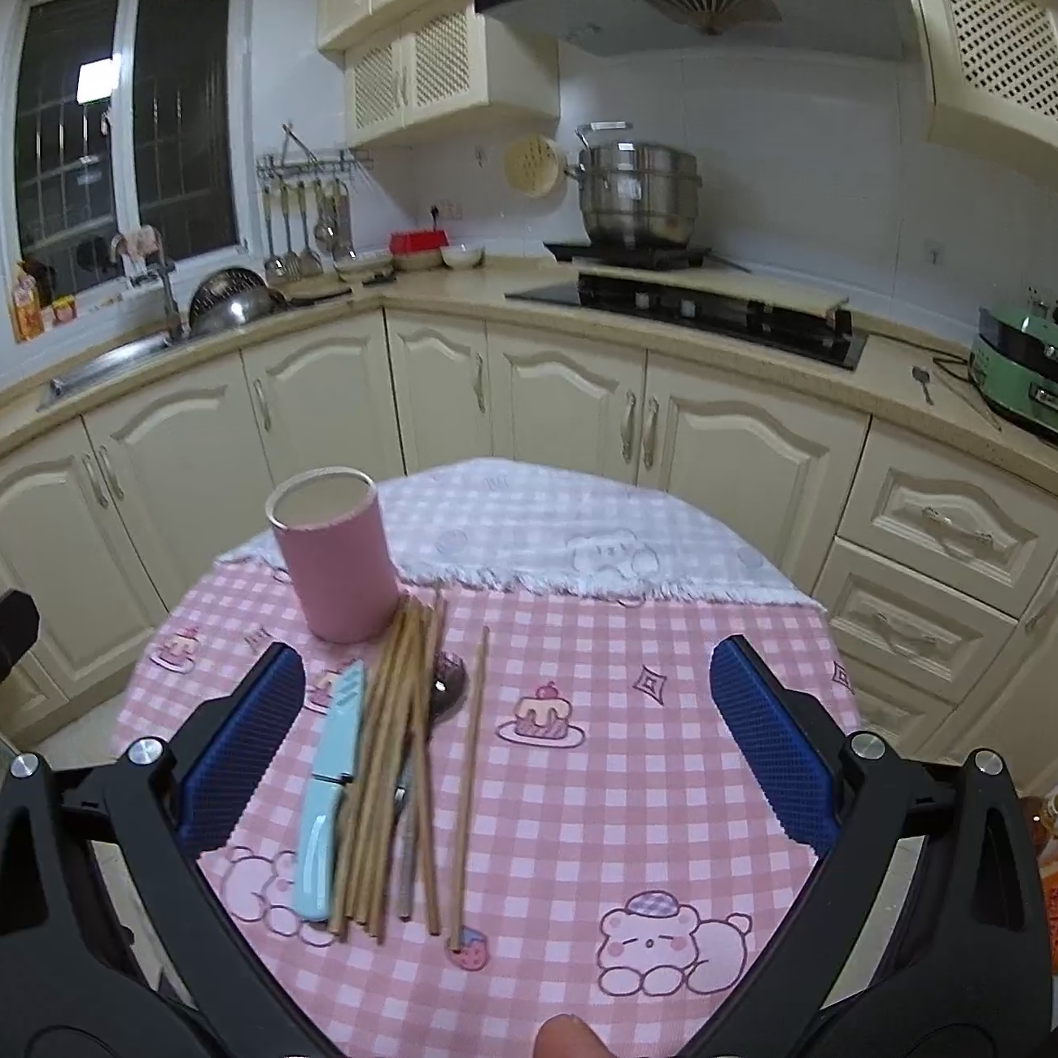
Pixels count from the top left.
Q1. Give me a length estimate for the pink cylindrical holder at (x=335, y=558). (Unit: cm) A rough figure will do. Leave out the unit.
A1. 14

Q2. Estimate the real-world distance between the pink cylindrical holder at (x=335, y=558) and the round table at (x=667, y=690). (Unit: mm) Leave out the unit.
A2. 245

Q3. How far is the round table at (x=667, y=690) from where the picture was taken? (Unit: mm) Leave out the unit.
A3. 318

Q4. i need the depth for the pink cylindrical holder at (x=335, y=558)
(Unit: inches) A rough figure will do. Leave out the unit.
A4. 13

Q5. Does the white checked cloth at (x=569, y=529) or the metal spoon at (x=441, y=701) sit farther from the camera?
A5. white checked cloth

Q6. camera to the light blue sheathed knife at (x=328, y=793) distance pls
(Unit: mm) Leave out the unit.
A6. 245

